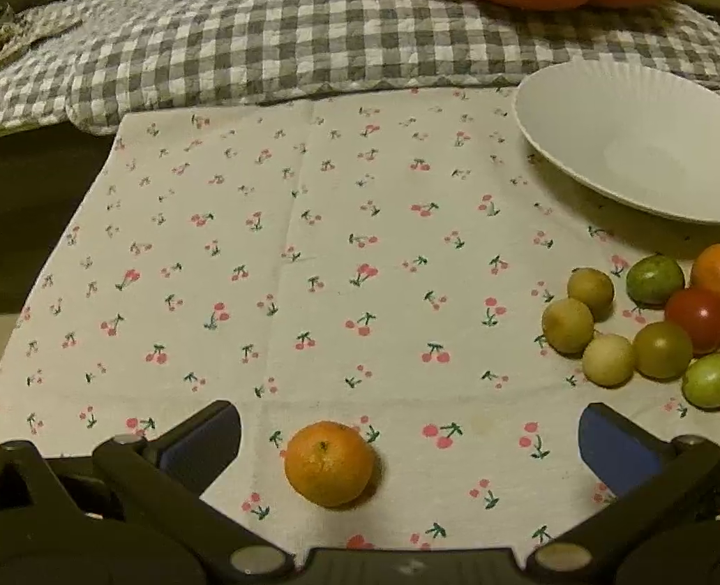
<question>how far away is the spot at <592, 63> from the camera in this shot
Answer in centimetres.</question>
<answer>37.6 cm</answer>
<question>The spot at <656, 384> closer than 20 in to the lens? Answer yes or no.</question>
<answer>yes</answer>
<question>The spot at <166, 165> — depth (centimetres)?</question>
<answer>40.1 cm</answer>
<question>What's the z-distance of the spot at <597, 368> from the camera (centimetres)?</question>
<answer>22.3 cm</answer>
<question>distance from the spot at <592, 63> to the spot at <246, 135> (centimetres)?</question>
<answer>29.8 cm</answer>
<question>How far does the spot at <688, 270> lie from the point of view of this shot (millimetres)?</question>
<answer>270 mm</answer>
